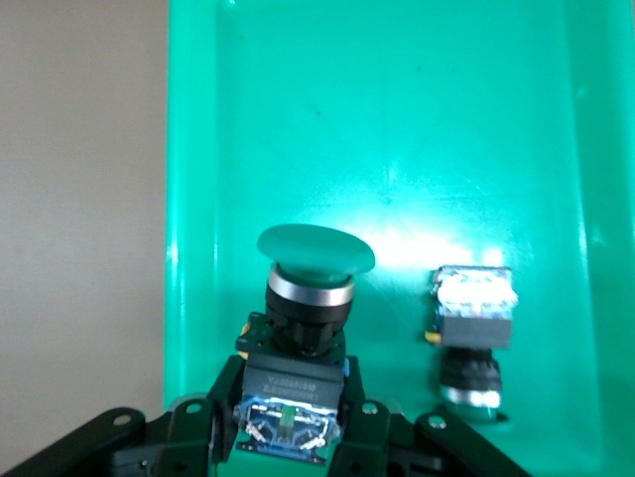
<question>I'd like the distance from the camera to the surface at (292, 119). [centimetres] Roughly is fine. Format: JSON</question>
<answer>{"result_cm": 24}</answer>
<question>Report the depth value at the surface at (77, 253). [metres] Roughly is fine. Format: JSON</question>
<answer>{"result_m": 0.25}</answer>
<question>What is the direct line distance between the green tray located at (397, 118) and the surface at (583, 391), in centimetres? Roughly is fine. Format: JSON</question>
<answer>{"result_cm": 18}</answer>
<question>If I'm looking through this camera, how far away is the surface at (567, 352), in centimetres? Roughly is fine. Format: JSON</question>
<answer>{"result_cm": 20}</answer>
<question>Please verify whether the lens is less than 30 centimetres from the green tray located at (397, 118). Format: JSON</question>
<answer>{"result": true}</answer>
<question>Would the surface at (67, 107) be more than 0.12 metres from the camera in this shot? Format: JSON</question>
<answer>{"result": true}</answer>
